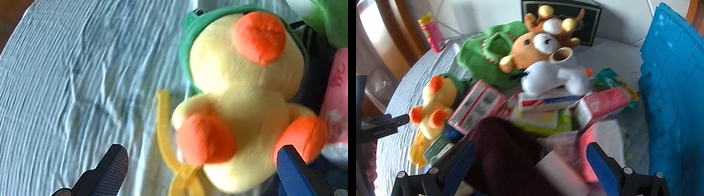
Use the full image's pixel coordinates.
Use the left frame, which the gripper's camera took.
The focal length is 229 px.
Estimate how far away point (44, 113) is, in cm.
25.6
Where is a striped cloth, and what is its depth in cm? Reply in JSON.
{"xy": [67, 62], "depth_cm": 28.7}
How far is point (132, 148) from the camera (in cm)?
23.7
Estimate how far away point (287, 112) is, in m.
0.176
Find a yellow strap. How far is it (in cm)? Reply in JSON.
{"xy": [183, 188], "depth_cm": 19.1}
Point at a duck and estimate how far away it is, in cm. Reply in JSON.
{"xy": [241, 99], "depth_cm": 17.5}
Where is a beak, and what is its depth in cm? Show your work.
Pixel: (261, 40)
Edge pixels: (239, 19), (281, 54)
Size in pixels = √((281 - 239)² + (54 - 19)²) = 55 px
Actual size ≈ 4.5 cm
Distance from the camera = focal length × actual size / size in pixels = 229 × 4.5 / 55 = 18.7 cm
